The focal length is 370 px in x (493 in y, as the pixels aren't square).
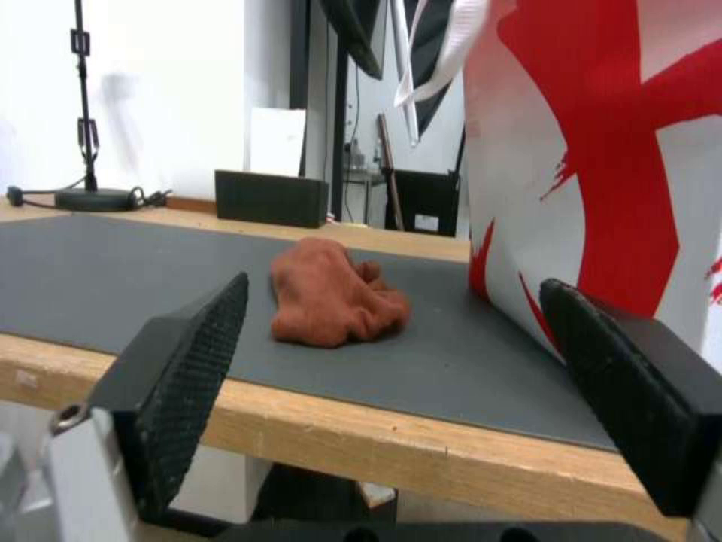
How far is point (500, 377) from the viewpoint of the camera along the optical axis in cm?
26.2

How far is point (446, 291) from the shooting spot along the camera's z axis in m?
0.45

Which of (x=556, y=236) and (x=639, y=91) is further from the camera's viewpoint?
(x=556, y=236)

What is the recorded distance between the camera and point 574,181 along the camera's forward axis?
0.26 meters

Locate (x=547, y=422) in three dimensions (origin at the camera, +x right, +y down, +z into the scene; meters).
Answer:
(0.110, 0.067, 0.219)

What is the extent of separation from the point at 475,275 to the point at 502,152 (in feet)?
0.42

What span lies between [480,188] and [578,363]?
277mm

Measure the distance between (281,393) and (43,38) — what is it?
45.08 inches

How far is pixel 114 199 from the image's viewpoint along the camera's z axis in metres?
0.76

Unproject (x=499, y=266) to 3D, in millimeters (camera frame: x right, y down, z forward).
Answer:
(133, -5, 357)

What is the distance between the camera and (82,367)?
22.6cm

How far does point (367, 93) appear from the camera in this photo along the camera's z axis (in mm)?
2690

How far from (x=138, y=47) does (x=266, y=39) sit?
0.31 meters

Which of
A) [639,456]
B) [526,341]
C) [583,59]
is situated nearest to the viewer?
[639,456]

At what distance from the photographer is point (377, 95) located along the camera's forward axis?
105.96 inches

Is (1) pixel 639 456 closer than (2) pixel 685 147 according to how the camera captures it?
Yes

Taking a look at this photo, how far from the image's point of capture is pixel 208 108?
0.89 m

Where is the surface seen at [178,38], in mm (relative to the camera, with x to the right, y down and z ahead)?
(-443, -425, 875)

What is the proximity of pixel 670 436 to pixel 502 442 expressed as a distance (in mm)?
135

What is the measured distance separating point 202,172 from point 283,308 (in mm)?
729

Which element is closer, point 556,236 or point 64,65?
point 556,236

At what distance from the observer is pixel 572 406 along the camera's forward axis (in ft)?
0.77

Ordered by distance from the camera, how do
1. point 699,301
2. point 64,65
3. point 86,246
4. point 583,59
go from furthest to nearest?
point 64,65 → point 86,246 → point 583,59 → point 699,301
